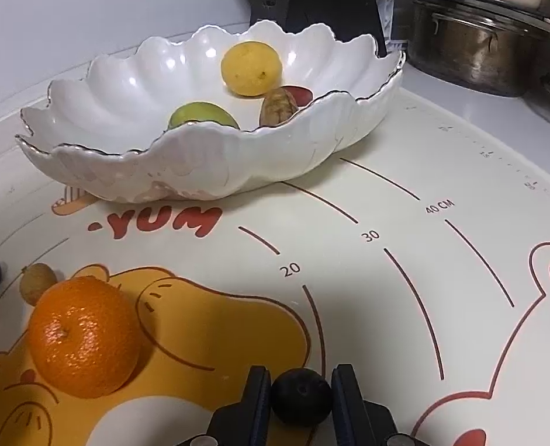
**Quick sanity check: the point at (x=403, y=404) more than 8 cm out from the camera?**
Yes.

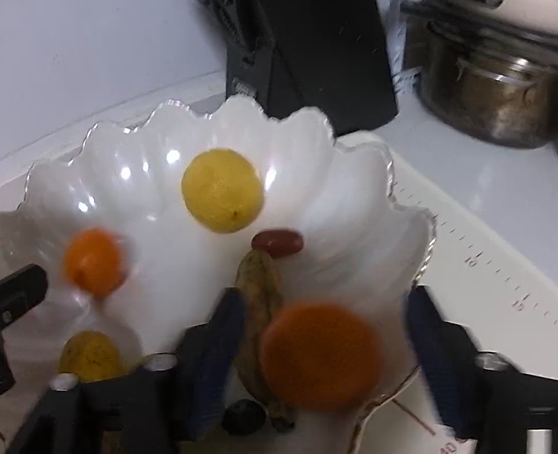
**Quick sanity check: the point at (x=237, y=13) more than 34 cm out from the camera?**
No.

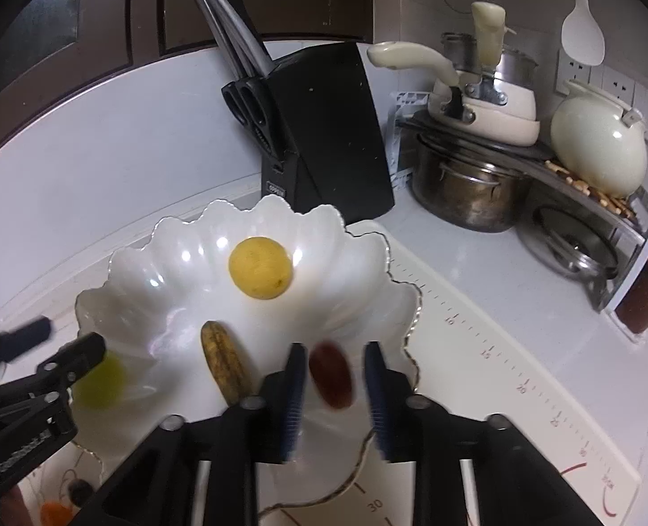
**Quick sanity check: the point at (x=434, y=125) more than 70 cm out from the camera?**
No.

